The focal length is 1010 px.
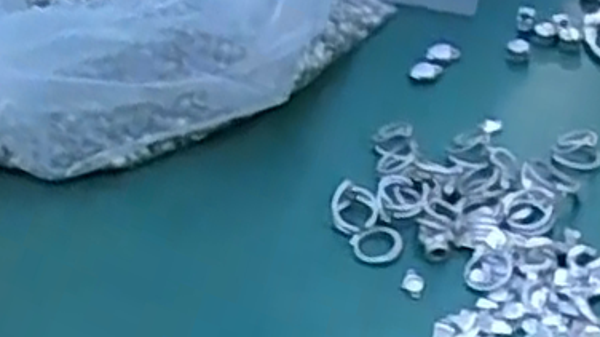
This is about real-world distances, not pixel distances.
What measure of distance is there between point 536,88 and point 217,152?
16.6 cm

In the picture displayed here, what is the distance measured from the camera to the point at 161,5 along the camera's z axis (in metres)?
0.505

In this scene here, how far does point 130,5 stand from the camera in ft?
1.666

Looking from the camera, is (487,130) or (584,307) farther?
(487,130)

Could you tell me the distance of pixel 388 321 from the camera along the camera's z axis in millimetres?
401

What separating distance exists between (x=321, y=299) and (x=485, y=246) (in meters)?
0.072

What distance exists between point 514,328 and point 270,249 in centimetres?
11.3

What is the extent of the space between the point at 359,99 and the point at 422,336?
0.523 feet

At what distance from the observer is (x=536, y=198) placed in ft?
1.438

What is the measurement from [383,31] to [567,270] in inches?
8.21

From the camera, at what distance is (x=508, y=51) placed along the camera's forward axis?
53.1cm

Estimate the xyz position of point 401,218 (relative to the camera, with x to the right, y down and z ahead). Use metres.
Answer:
(0.044, 0.021, 0.436)

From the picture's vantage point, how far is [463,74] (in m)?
0.528

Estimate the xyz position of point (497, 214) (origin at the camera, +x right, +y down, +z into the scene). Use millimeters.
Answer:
(86, 20, 436)

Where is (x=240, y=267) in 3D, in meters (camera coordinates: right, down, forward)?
(-0.025, 0.042, 0.433)

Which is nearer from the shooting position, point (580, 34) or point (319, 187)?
point (319, 187)

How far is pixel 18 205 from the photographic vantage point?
0.479m

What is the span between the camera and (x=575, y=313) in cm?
38.8

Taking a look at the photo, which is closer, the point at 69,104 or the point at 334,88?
the point at 69,104

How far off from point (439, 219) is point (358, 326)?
61 mm

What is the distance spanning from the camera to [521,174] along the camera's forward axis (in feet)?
1.462

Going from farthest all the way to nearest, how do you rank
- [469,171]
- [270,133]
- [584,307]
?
[270,133] > [469,171] > [584,307]

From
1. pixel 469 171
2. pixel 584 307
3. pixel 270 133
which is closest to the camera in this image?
pixel 584 307
